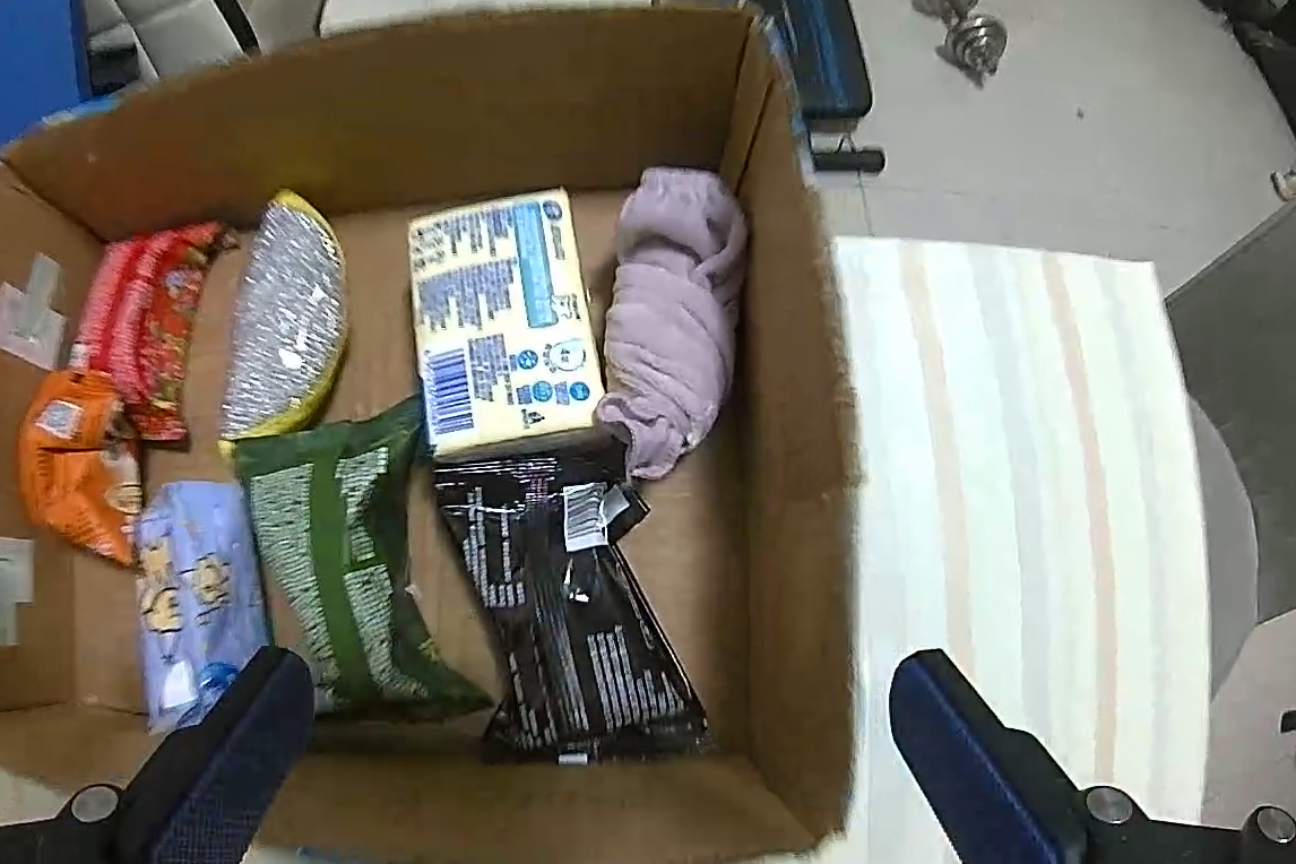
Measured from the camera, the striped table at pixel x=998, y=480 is 26.3 cm away.
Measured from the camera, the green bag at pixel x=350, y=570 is 20.9 cm away.
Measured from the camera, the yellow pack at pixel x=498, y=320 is 22.4 cm away.
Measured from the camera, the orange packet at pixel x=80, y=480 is 22.0 cm away.
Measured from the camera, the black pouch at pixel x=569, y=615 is 22.4 cm away.
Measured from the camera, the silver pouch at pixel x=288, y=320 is 24.6 cm away.
